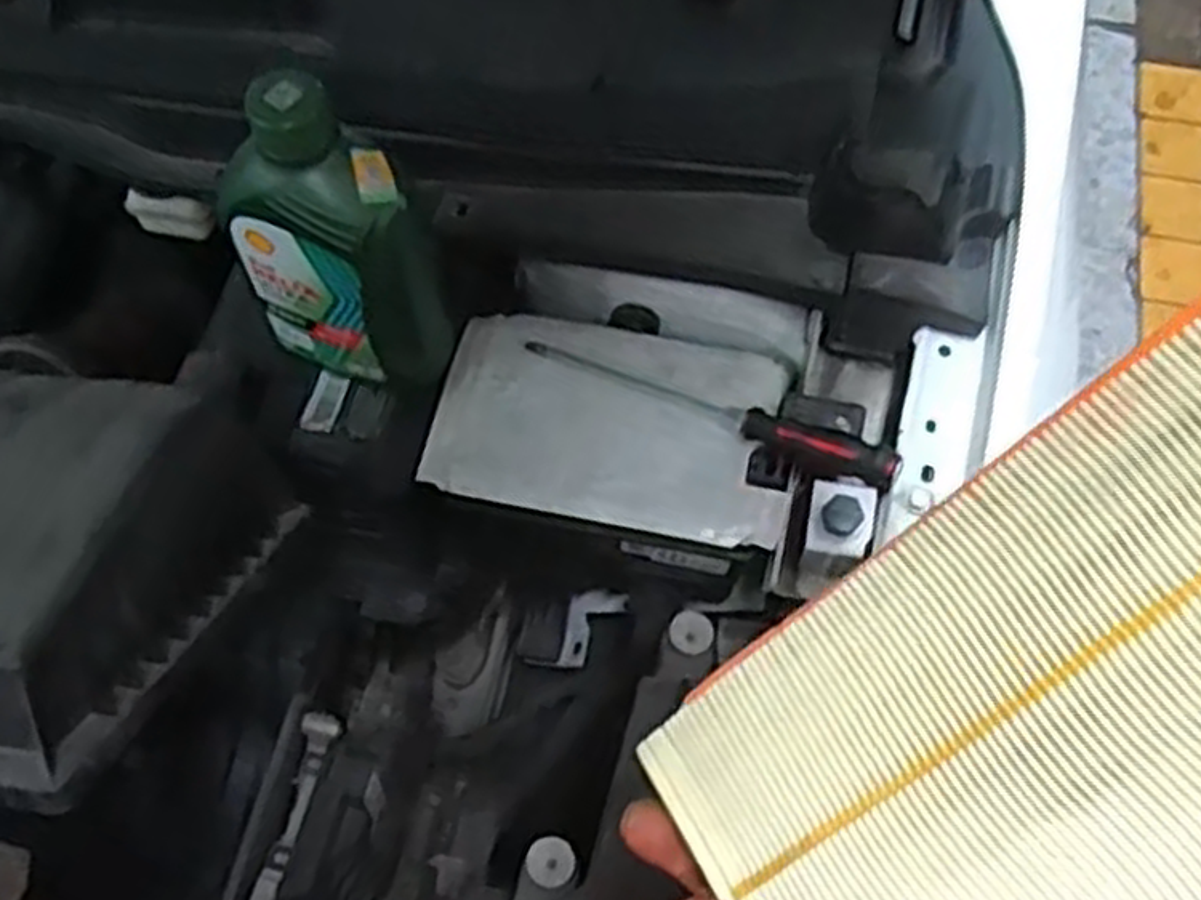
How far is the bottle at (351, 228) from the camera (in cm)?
64.0
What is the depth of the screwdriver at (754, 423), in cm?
69.6
